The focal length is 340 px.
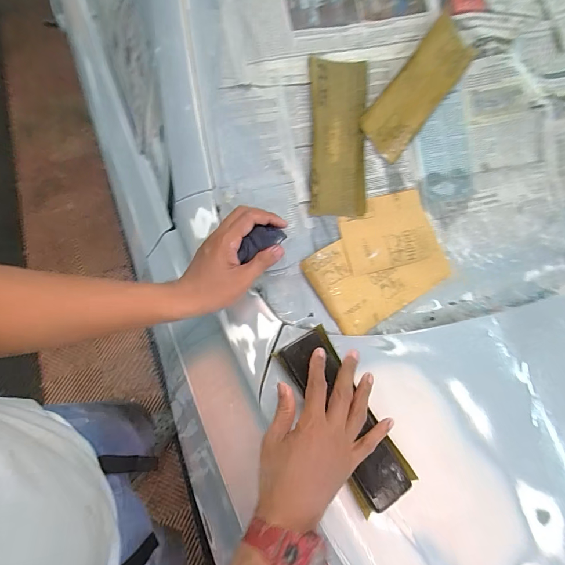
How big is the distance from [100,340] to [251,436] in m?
1.120

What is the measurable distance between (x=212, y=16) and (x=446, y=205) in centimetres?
45.2

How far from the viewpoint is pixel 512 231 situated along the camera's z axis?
593 millimetres

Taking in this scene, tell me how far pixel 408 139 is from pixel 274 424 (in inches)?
18.09

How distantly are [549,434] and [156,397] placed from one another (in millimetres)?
1222

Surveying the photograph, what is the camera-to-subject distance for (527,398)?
49.8 centimetres

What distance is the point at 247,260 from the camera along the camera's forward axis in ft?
1.395

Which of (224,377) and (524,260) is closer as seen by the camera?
(224,377)

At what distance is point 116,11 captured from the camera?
618mm

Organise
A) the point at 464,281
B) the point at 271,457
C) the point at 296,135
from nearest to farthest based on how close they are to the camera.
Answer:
the point at 271,457 → the point at 296,135 → the point at 464,281

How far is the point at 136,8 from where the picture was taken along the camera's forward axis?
0.551 metres

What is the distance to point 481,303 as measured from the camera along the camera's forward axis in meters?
0.562

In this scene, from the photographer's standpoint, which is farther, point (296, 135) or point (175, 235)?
point (175, 235)

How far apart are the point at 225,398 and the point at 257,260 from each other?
237mm

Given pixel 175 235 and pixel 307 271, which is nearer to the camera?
pixel 307 271

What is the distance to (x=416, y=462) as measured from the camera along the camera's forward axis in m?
0.465

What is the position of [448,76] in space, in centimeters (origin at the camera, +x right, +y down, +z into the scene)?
(26.0, -32.3, 54.0)

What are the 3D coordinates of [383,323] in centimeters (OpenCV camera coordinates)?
(15.3, 6.3, 52.4)

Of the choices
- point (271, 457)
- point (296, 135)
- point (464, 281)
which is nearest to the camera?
point (271, 457)

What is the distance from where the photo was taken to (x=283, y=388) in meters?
0.401

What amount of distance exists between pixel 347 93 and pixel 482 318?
15.69 inches

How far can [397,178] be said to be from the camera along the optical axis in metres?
0.546

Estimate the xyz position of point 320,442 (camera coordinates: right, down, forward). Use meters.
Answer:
(0.038, 0.162, 0.349)
